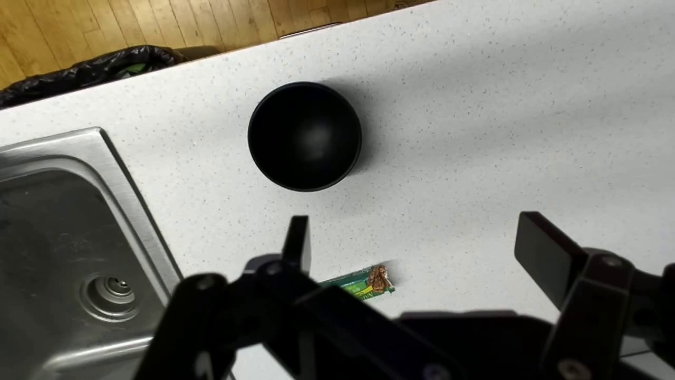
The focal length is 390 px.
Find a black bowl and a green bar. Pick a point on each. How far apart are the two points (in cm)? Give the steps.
Black bowl: pixel (305, 136), depth ~ 46.9 cm
Green bar: pixel (361, 283), depth ~ 55.8 cm
Gap in the image plane ~ 21.3 cm
Depth gap = 55.8 - 46.9 = 8.9 cm
Total distance = sqrt(gap in the image plane**2 + depth gap**2) = sqrt(21.3**2 + 8.9**2) = 23.1 cm
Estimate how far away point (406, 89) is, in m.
0.455
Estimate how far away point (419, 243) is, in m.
0.547
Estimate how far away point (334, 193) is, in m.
0.508
